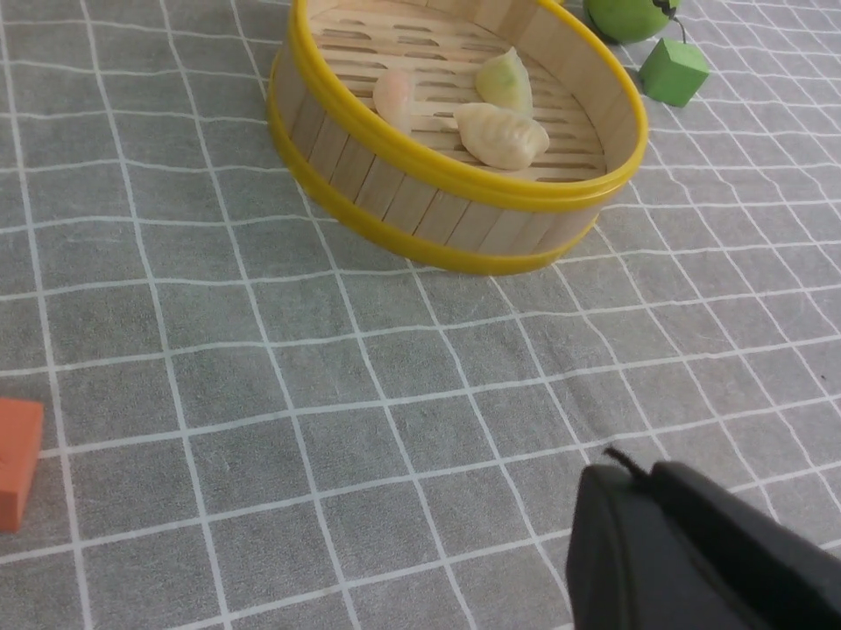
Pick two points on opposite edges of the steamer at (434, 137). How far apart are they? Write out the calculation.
True size ~ 21.9 cm
Edges: (272, 137), (647, 137)
Size in the image = 647 - 272 = 375 px
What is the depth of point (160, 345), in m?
0.36
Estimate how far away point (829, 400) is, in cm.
49.8
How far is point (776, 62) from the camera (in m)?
0.78
